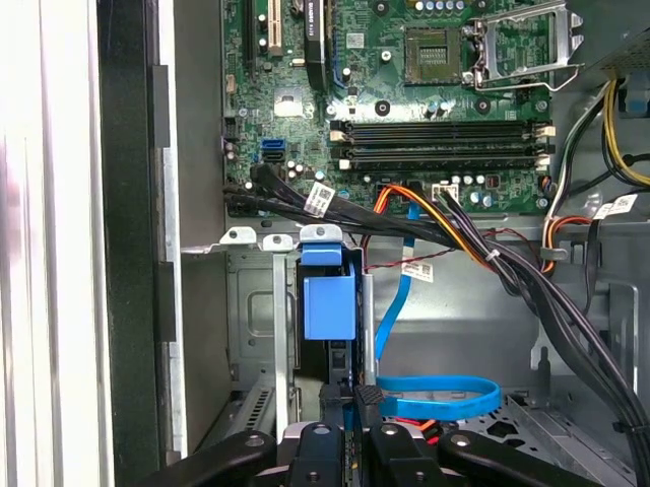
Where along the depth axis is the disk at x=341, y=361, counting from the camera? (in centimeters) 17.4 cm.
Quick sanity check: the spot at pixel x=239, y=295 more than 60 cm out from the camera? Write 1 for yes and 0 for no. 0
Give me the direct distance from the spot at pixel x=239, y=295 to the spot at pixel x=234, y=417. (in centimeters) 9.1 cm.
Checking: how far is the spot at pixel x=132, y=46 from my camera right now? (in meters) 0.150 m.
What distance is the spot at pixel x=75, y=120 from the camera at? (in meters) 0.331 m.
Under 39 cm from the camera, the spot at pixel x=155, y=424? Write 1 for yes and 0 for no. 1
